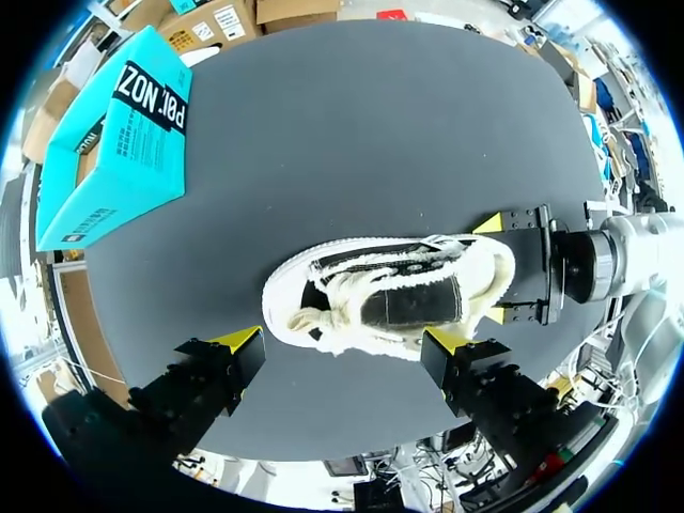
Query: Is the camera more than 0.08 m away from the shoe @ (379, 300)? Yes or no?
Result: Yes
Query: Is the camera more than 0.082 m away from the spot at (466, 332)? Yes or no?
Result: Yes
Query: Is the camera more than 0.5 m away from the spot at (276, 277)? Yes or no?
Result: No
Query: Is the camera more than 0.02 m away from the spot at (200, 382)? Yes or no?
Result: Yes
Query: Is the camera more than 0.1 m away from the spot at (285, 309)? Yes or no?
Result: Yes
